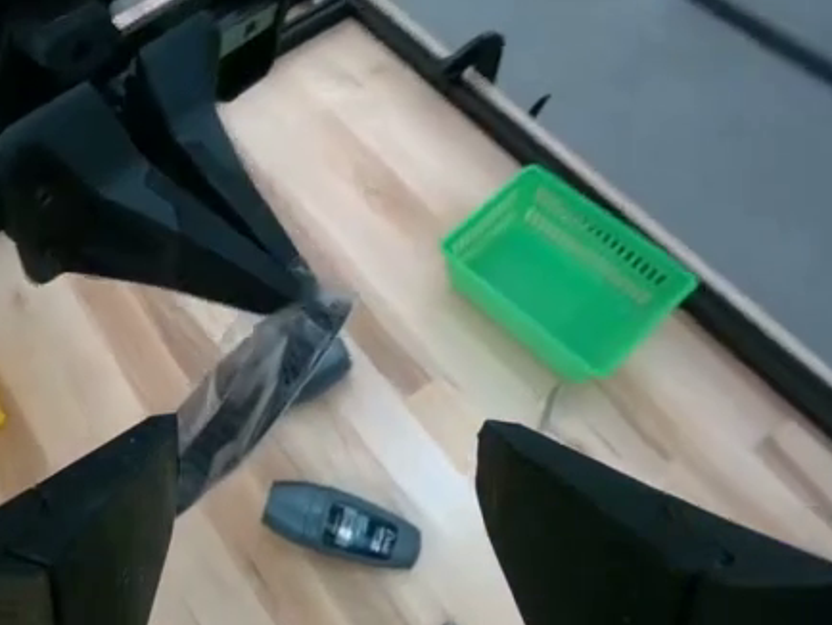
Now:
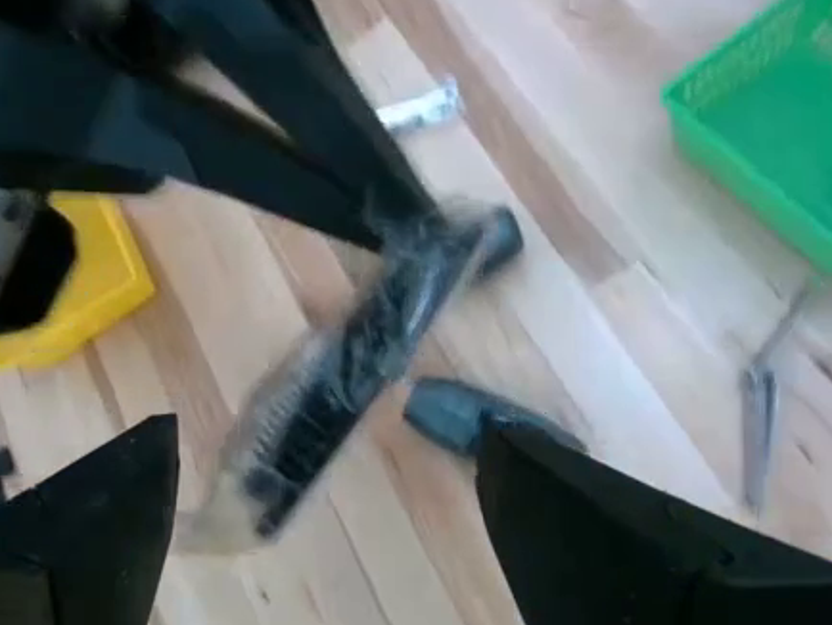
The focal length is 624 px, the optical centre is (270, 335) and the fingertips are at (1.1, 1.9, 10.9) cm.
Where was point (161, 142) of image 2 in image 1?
[158, 200]
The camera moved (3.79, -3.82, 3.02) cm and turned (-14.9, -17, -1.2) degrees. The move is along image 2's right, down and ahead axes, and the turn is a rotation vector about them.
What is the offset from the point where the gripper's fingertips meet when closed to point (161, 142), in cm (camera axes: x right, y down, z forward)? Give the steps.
Same point in image 1: (158, 200)
Lens distortion: small
With the camera's turn undone = (158, 200) rotated by (14.9, 17, 1.2) degrees = (349, 16)
Shift in x = 349 - 161 = 188 px
Pixels from centre = 349 - 270 = 79 px
Depth = (focal length * move right - pixels from centre * move ahead) / shift = (624 * 3.79 - 79 * 3.02) / 188 = (2364.96 - 238.58) / 188 = 2126.38 / 188 = 11.3 cm
Right of the camera = (x - centre x) * depth / focal length = (161 - 270) * 11.3 / 624 = -2.0 cm
Down from the camera = (y - centre y) * depth / focal length = (142 - 335) * 11.3 / 624 = -3.5 cm
Offset = (right, down, depth) - fingertips = (-2.0, -3.5, 11.3) - (1.1, 1.9, 10.9) = (-3.1, -5.4, 0.4) cm
Would closing now pinch that exact spot? no
